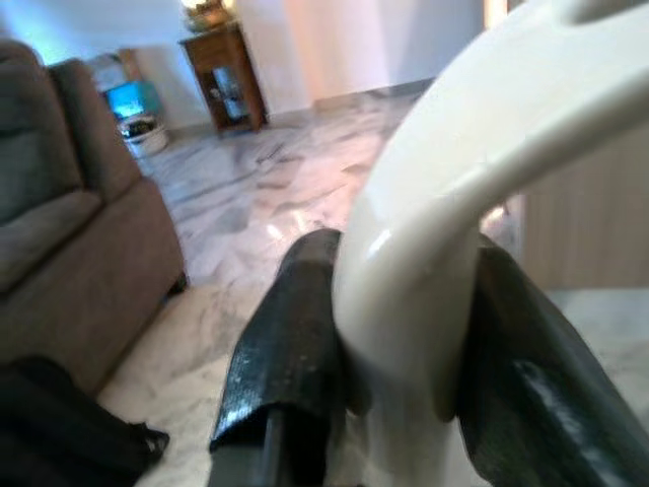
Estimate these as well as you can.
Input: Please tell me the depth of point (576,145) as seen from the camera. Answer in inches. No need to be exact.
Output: 3 in
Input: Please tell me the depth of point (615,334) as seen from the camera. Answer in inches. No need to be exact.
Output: 38 in
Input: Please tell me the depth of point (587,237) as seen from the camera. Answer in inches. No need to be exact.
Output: 39 in
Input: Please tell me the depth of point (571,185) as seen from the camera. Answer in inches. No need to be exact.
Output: 37 in
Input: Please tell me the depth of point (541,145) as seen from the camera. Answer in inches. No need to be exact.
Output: 3 in
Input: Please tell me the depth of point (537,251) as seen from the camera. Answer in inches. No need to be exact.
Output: 42 in
